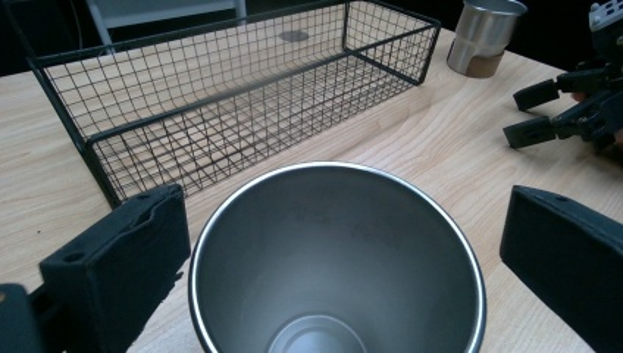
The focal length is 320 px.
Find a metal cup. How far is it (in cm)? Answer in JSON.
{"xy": [490, 16], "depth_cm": 38.4}
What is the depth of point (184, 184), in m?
0.266
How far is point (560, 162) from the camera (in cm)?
31.3
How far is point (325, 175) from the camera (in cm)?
12.8
